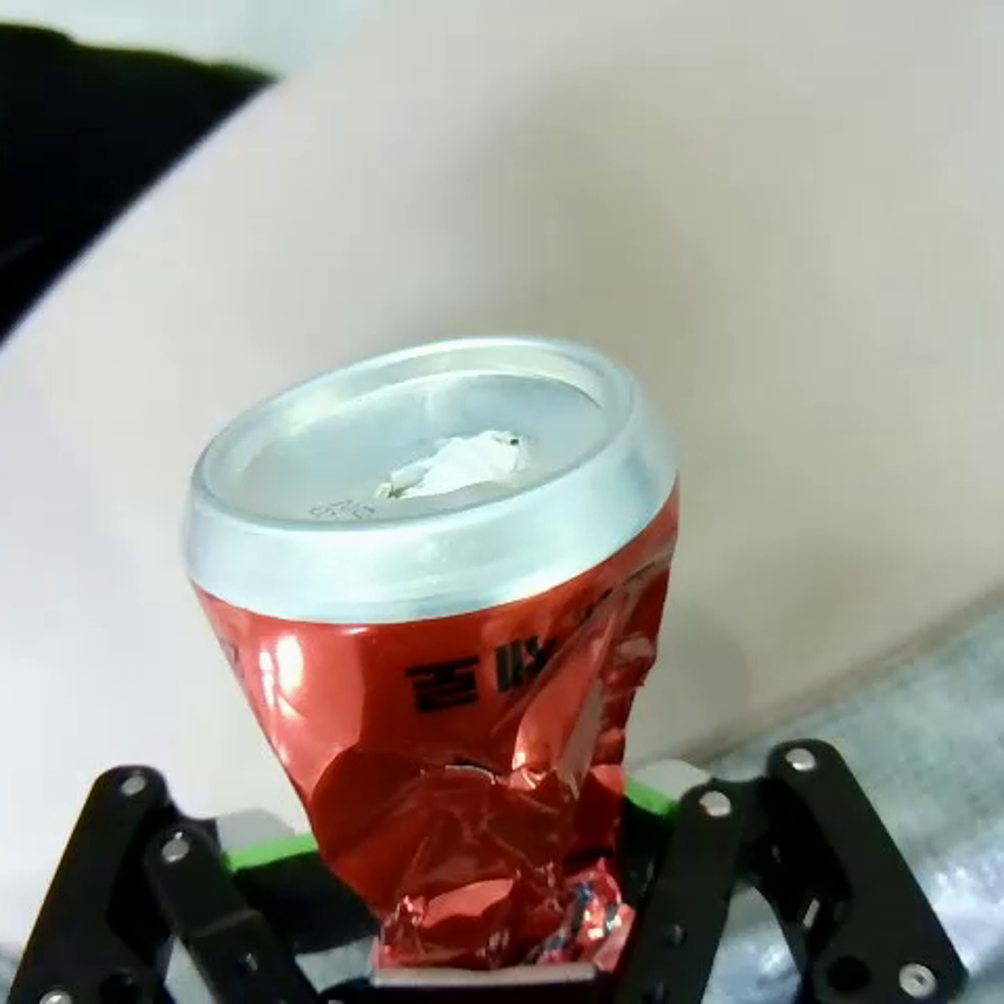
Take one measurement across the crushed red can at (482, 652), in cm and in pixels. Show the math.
Actual size ≈ 5.6 cm
Opposite edges: (226, 652), (653, 652)
Size in the image = 653 − 226 = 427 px
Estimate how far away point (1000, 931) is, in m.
0.146
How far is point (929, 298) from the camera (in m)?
0.178
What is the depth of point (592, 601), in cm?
8.4
